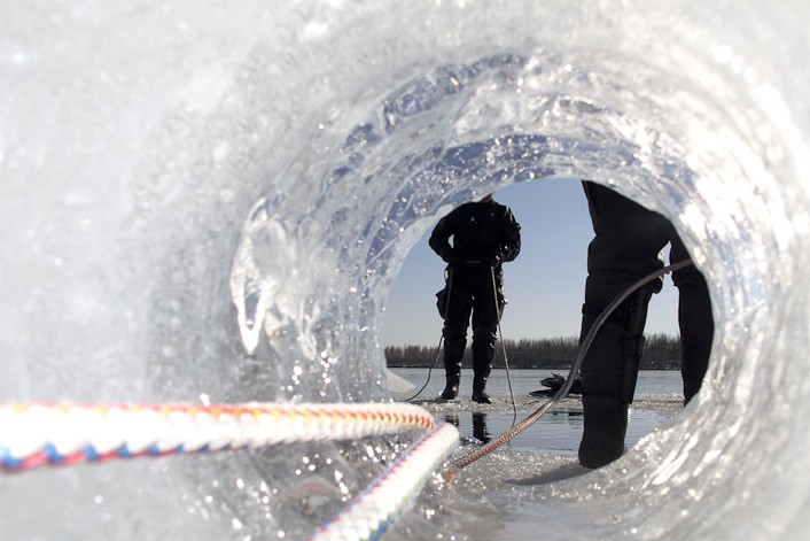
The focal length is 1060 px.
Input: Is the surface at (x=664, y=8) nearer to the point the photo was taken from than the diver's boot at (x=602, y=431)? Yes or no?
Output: yes
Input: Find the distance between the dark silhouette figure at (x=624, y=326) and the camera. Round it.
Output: 11ft.
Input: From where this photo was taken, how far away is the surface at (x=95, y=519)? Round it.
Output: About 6ft.
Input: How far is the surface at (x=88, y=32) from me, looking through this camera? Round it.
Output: I'd say 6ft.
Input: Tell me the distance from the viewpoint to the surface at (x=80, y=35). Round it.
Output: That's 6ft.
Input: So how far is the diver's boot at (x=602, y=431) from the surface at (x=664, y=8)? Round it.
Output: Somewhere around 6ft.
